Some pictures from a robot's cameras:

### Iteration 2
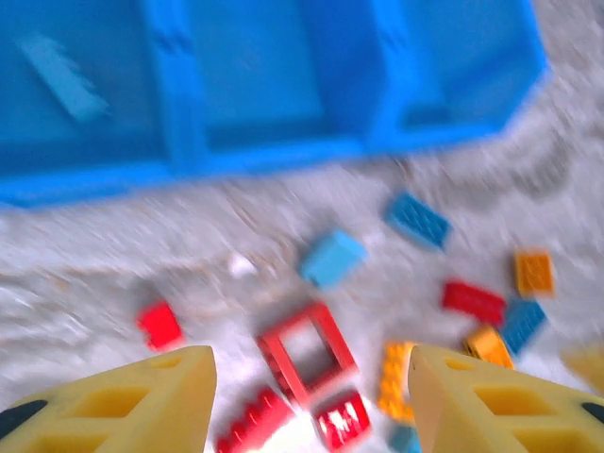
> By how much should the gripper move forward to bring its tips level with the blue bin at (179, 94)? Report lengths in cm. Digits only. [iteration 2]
15.1

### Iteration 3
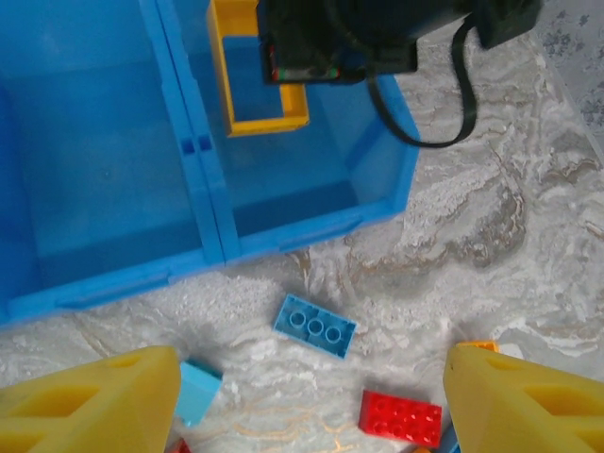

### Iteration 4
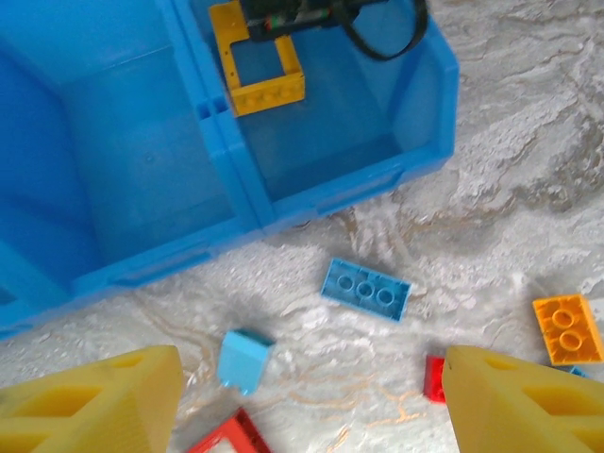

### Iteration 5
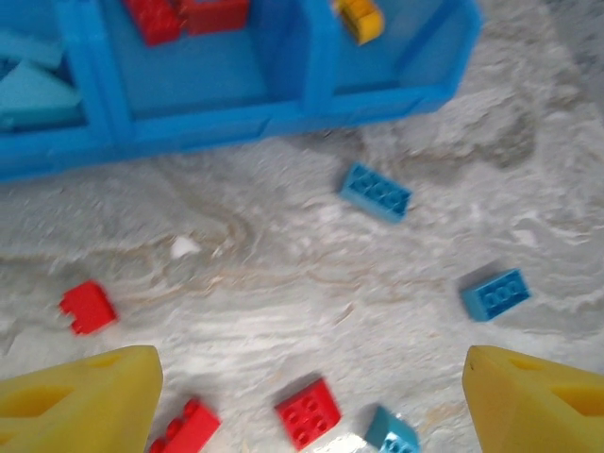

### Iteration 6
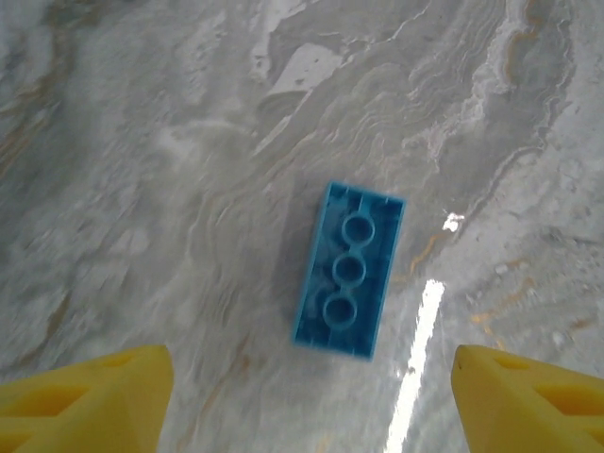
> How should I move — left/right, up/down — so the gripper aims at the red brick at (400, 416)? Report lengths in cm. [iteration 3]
right by 7.3 / down by 19.6
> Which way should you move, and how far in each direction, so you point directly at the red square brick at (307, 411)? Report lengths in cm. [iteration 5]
left by 0.2 / down by 17.2

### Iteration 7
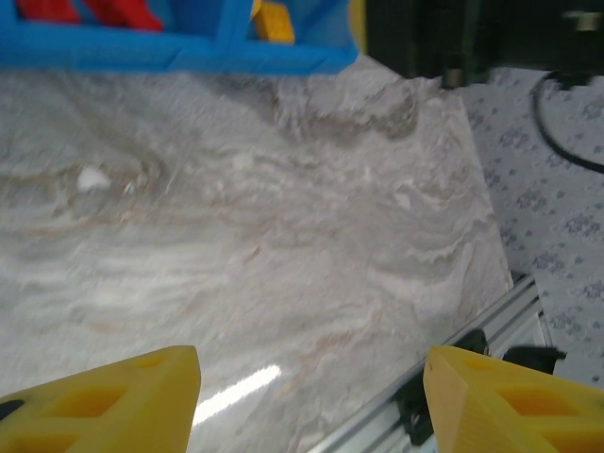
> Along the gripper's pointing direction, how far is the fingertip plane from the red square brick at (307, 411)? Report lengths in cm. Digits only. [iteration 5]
12.1
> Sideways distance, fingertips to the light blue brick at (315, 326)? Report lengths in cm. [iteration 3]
right by 0.4
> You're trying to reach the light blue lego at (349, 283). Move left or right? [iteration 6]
right
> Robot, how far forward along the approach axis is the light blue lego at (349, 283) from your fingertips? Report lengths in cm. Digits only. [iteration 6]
5.0
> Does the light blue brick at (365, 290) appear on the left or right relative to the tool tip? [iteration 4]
right
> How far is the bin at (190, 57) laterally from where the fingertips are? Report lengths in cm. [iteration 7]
left by 9.6
